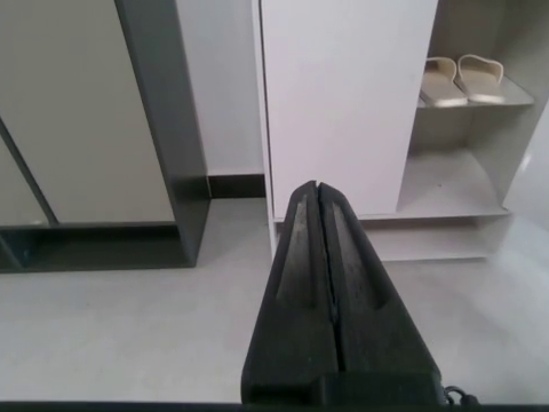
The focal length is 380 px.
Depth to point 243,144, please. About 1087 millimetres.
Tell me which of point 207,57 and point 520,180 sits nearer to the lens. Point 520,180.
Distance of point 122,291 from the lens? About 926 millimetres.
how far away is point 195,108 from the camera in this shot About 1015 millimetres.
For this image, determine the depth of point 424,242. About 956 millimetres.
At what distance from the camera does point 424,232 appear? About 971 millimetres.
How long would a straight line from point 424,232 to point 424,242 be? About 27 millimetres.
